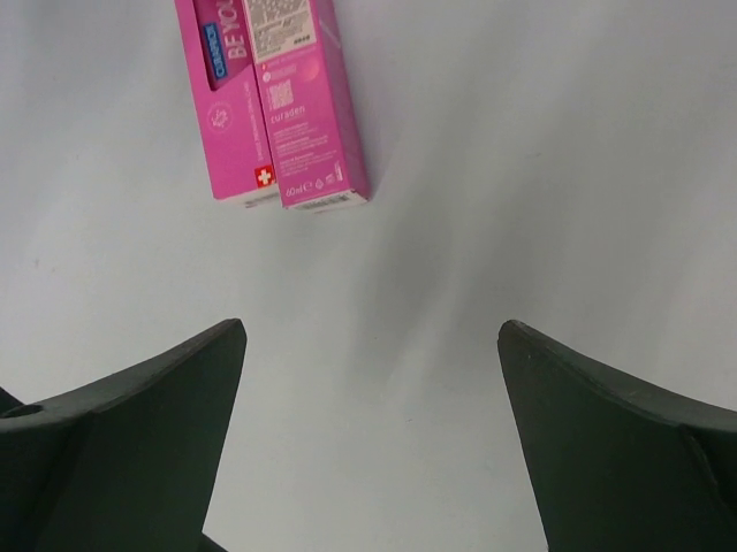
fingertip-to-pink carton seen at 295,37 lateral offset	left 3.7 centimeters
distance camera to the pink carton seen at 295,37	21.6 centimeters
